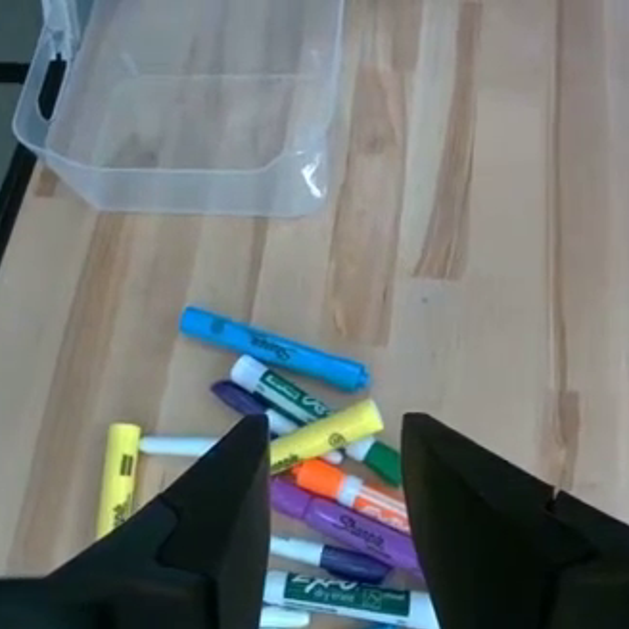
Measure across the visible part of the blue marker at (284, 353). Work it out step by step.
Physical size ≈ 12.0 cm
Edges: (181, 318), (366, 381)
Size in pixels = √((366 - 181)² + (381 - 318)²) = 195 px
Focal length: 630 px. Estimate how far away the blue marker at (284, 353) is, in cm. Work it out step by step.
Depth = focal length × physical size / size in pixels = 630 × 12.0 / 195 = 38.8 cm
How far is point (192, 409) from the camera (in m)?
0.381
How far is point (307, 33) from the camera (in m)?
0.480
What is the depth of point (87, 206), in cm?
44.6
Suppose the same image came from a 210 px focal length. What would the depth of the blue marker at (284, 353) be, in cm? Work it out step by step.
Depth = focal length × physical size / size in pixels = 210 × 12.0 / 195 = 12.9 cm
